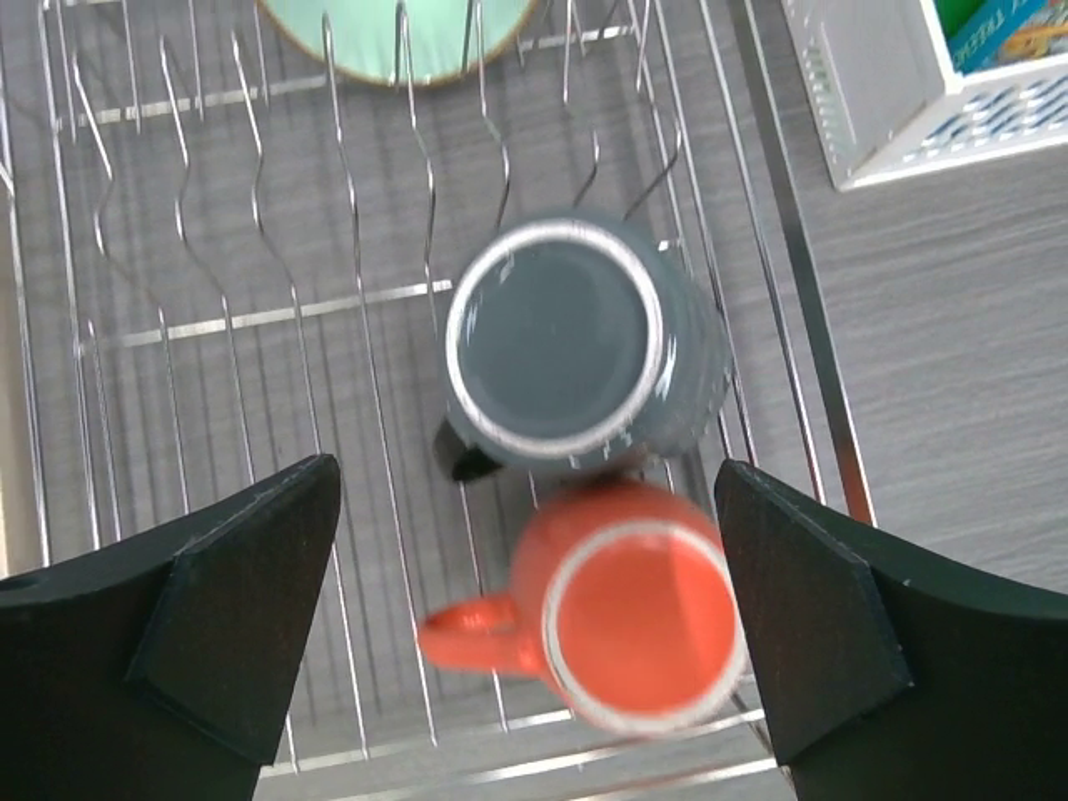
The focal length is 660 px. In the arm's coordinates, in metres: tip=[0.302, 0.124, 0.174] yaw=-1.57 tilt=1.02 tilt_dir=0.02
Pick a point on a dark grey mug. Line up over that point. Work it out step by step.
Dark grey mug: pixel (588, 362)
Where the gripper would land: (540, 488)
Gap right in the picture ≈ 0.017 m
Gap up in the picture ≈ 0.035 m
Picture right, in the arm's axes = (cos(yaw), sin(yaw)) = (cos(-1.57), sin(-1.57)) = (0.001, -1.000)
Picture up, in the arm's axes = (-sin(yaw), cos(yaw)) = (1.000, 0.001)
Move = gap right × picture right + gap up × picture up = 0.017 × (0.001, -1.000) + 0.035 × (1.000, 0.001) = (0.035, -0.017) m
Goal = tip + move = (0.302, 0.124) + (0.035, -0.017) = (0.337, 0.107) m
Distance to move = √(0.035² + (-0.017)²) = 0.039 m
Already lined up (within 0.02 m)? 0.039 ≥ 0.02, so no
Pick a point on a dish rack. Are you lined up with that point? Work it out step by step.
Dish rack: pixel (246, 226)
Where the gripper would land: (540, 488)
Gap right in the picture ≈ -0.146 m
Gap up in the picture ≈ 0.127 m
Picture right, in the arm's axes = (cos(yaw), sin(yaw)) = (cos(-1.57), sin(-1.57)) = (0.001, -1.000)
Picture up, in the arm's axes = (-sin(yaw), cos(yaw)) = (1.000, 0.001)
Move = gap right × picture right + gap up × picture up = -0.146 × (0.001, -1.000) + 0.127 × (1.000, 0.001) = (0.127, 0.146) m
Goal = tip + move = (0.302, 0.124) + (0.127, 0.146) = (0.429, 0.270) m
Distance to move = √(0.127² + 0.146²) = 0.194 m
Lined up (within 0.02 m)? 0.194 ≥ 0.02, so no
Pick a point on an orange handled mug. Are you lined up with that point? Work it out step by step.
Orange handled mug: pixel (618, 613)
Where the gripper would land: (540, 488)
Gap right in the picture ≈ 0.024 m
Gap up in the picture ≈ -0.035 m
Picture right, in the arm's axes = (cos(yaw), sin(yaw)) = (cos(-1.57), sin(-1.57)) = (0.001, -1.000)
Picture up, in the arm's axes = (-sin(yaw), cos(yaw)) = (1.000, 0.001)
Move = gap right × picture right + gap up × picture up = 0.024 × (0.001, -1.000) + (-0.035) × (1.000, 0.001) = (-0.035, -0.024) m
Goal = tip + move = (0.302, 0.124) + (-0.035, -0.024) = (0.267, 0.100) m
Distance to move = √((-0.035)² + (-0.024)²) = 0.042 m
Lined up (within 0.02 m)? 0.042 ≥ 0.02, so no
